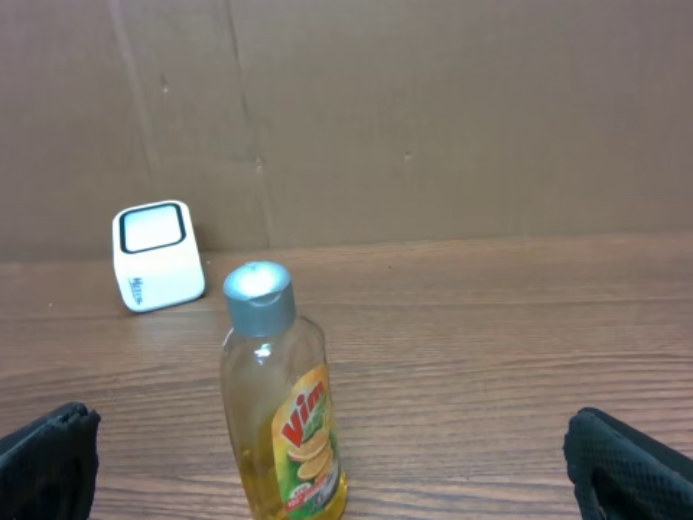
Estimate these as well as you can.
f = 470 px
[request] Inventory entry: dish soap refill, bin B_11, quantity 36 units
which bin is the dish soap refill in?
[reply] Bin B_11
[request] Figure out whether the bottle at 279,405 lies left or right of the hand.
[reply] Left.
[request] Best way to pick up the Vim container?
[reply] Grip it gently around the body and keep it upright.
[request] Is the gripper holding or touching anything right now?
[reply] No, the gripper is open and not touching anything.
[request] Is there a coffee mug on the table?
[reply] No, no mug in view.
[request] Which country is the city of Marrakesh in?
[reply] Marrakesh is in Morocco.
